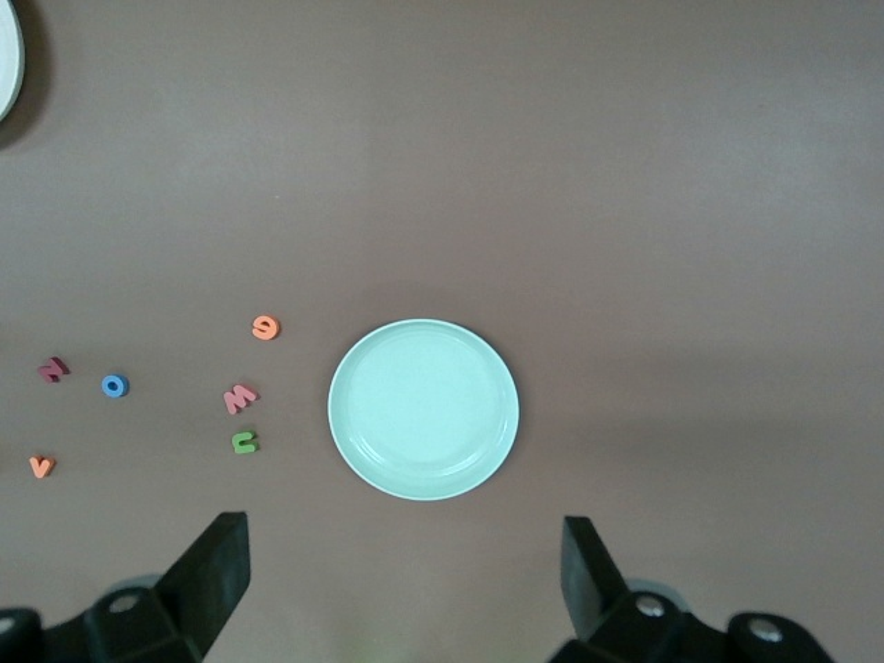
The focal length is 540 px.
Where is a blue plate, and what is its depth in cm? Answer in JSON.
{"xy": [421, 394], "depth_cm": 57.1}
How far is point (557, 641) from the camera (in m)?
0.628
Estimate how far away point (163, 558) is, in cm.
63.1
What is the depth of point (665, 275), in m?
0.539
